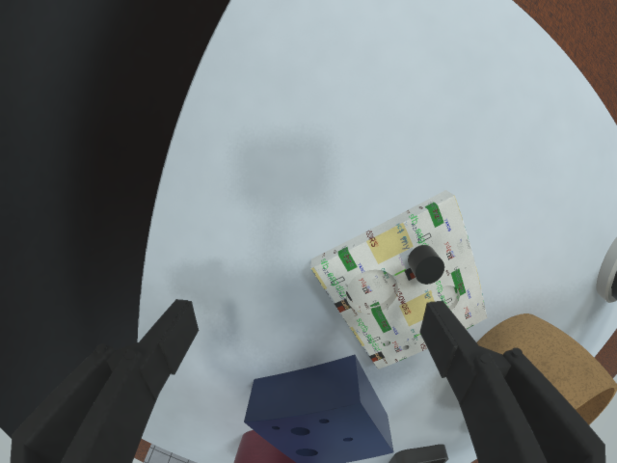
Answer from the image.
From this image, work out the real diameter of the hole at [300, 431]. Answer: roughly 1.7 cm
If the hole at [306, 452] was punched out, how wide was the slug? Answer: roughly 2.3 cm
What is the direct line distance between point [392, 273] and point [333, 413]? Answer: roughly 11.9 cm
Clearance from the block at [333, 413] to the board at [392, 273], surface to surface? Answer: roughly 1.4 cm
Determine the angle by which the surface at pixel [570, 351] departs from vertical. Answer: roughly 6 degrees
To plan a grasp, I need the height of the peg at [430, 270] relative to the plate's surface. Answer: roughly 1.6 cm
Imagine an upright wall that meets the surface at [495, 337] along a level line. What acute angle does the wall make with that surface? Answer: roughly 16 degrees
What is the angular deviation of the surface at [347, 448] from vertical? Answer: roughly 90 degrees
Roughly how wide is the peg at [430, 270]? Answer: roughly 2.0 cm
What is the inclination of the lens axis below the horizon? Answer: roughly 68 degrees
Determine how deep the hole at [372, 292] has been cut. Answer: roughly 0.8 cm
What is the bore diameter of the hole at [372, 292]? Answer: roughly 3.6 cm
